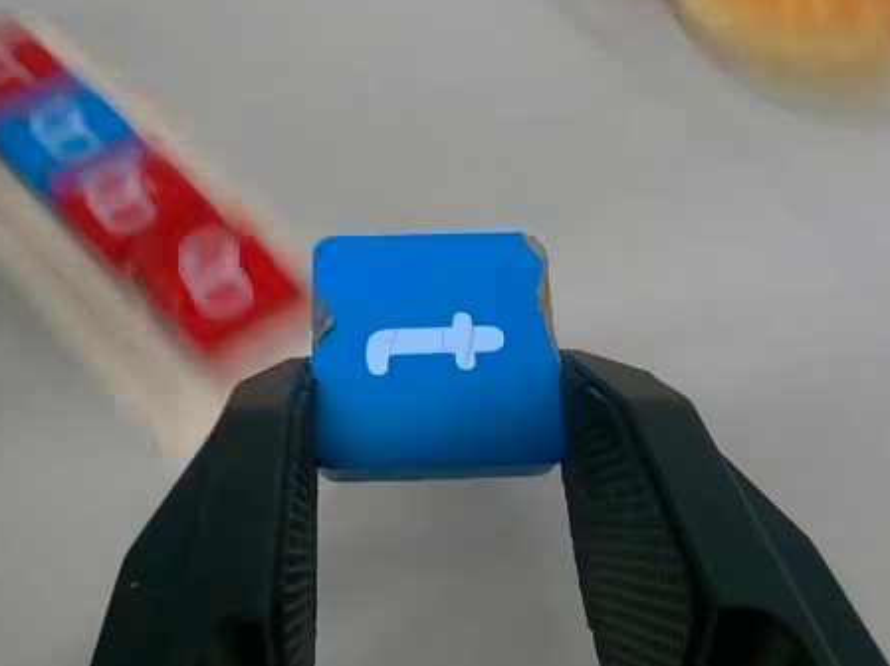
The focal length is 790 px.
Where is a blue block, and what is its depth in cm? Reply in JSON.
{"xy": [433, 353], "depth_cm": 9.4}
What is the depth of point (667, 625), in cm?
6.4
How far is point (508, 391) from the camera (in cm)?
9.2
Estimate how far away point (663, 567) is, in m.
0.065
